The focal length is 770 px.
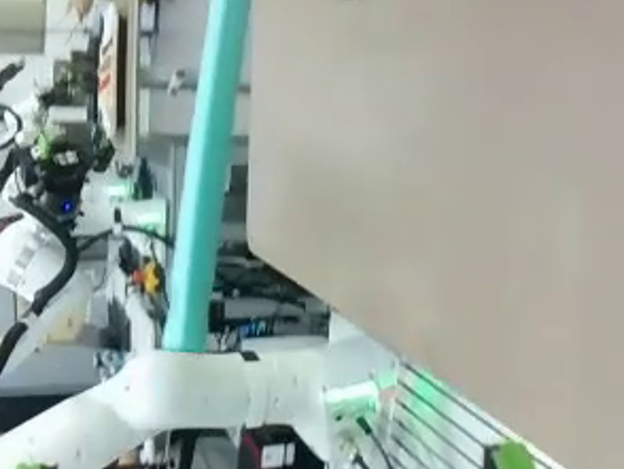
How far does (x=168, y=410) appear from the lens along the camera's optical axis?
962mm

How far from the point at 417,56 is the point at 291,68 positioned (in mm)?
334

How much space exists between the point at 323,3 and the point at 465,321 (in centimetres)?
47.5

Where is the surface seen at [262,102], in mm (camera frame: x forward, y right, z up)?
(1156, -74, 201)

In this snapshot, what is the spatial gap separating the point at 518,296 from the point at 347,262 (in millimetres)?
321

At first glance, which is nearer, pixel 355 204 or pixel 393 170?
pixel 393 170

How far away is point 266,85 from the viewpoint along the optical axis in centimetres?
114.1

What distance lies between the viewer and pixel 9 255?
1170 millimetres

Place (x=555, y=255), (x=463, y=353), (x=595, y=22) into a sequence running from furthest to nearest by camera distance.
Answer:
(x=463, y=353) > (x=555, y=255) > (x=595, y=22)

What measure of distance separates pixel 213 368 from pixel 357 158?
1.182 ft

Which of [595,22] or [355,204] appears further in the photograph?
[355,204]

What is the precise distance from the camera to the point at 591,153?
52.2 cm

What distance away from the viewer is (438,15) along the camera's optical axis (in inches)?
27.61

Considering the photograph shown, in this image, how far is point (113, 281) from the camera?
10.131 ft

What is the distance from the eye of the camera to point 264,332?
104.21 inches

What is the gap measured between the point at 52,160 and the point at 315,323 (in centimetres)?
169.6

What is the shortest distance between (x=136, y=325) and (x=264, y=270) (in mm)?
485

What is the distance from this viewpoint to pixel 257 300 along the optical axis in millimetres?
2570

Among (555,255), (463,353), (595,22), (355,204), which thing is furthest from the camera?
(355,204)

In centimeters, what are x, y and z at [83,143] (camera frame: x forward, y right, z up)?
(112.4, -34.4, 14.1)

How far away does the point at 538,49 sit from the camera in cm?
57.2

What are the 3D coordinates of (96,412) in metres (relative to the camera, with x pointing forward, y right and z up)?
(0.980, -0.286, -0.239)
